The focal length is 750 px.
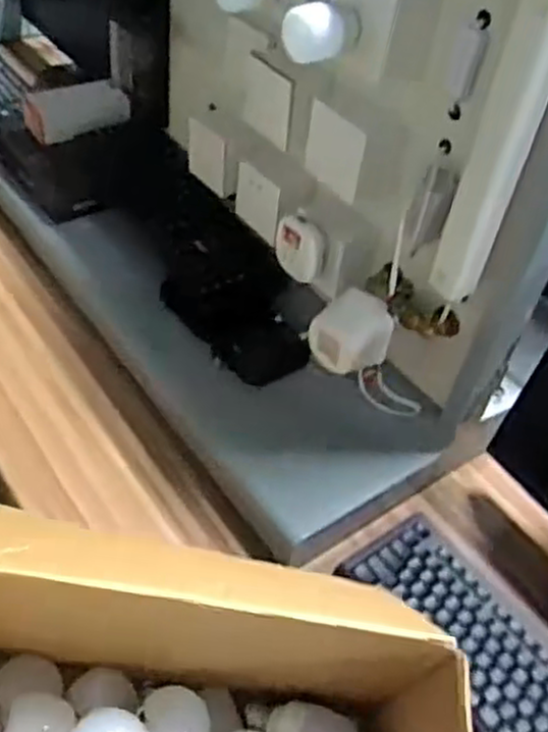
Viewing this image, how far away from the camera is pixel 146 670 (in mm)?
647

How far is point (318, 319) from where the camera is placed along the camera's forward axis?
2.654ft

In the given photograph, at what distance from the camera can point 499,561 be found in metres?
0.918

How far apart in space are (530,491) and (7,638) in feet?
2.132

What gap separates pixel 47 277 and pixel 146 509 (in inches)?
17.86

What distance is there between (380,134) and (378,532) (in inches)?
18.47

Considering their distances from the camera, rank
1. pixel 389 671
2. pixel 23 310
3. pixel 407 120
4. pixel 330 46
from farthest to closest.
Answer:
pixel 23 310 > pixel 407 120 > pixel 330 46 > pixel 389 671

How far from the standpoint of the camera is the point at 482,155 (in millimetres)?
660

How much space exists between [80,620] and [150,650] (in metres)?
0.065

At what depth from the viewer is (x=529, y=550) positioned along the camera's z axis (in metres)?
0.919

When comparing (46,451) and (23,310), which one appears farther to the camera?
(23,310)

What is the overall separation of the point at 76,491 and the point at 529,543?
1.821 ft

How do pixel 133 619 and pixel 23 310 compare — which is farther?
pixel 23 310

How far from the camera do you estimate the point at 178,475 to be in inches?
37.65

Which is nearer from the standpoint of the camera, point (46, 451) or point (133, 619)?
point (133, 619)

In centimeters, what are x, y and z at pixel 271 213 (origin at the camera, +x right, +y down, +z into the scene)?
(-0.4, -19.6, 96.5)

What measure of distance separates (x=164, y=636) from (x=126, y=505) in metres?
0.283

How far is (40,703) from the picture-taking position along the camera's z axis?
57.2 cm

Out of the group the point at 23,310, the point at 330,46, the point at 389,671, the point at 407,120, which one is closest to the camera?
the point at 389,671

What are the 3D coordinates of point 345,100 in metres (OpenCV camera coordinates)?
(0.084, -0.313, 0.887)

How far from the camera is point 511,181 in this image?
2.239ft

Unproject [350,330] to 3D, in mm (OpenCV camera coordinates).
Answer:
(81, -37, 794)

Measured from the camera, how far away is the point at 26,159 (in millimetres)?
1201
